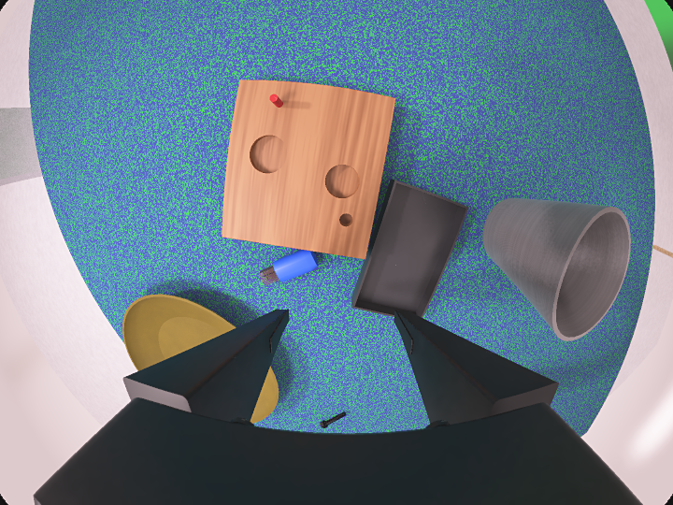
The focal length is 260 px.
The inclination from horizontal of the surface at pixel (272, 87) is 0 deg.
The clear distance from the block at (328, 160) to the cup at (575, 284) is 99mm.
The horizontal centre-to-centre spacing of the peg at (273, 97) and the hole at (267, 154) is 35mm.
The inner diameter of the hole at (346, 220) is 9mm.
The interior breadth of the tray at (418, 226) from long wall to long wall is 60mm.
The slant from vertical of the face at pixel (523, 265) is 7 deg.
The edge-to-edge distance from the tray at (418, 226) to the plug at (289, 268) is 35mm.
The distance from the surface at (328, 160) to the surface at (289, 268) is 87mm.
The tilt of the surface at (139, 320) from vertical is 58 deg.
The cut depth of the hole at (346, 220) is 8mm.
